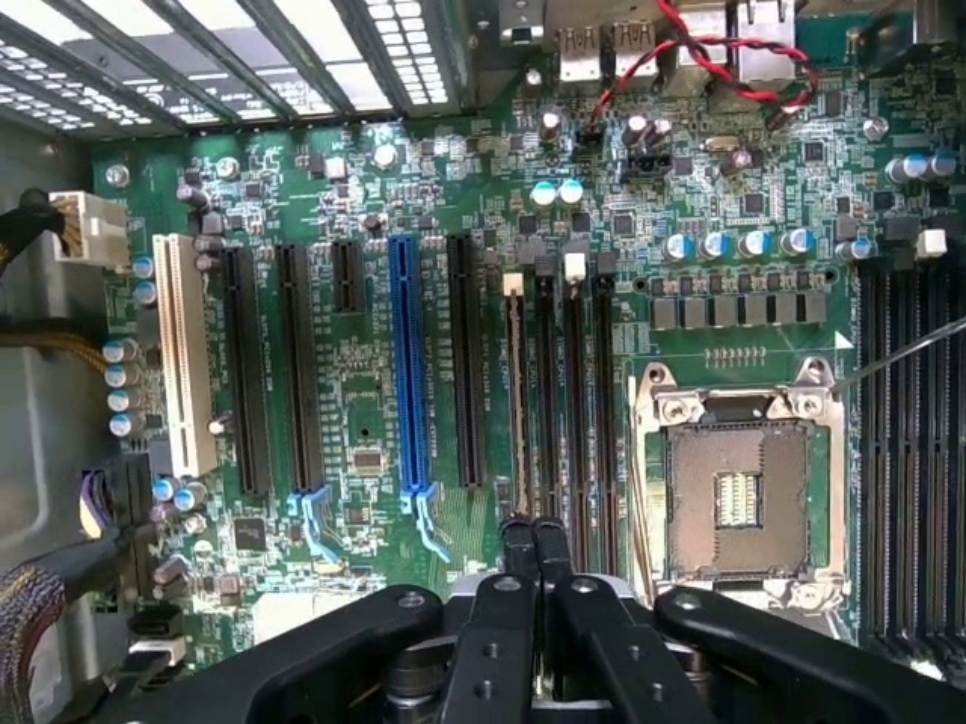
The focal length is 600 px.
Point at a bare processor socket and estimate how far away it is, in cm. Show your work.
Pixel: (740, 490)
Edges: (634, 490), (843, 483)
Size in the image = √((843 - 634)² + (490 - 483)²) = 209 px
Physical size ≈ 7.6 cm
Depth = focal length · physical size / size in the image = 600 · 7.6 / 209 = 21.8 cm
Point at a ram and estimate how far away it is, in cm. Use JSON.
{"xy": [516, 392], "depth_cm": 21.3}
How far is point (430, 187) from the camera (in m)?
0.213
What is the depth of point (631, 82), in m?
0.197
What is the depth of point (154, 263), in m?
0.203
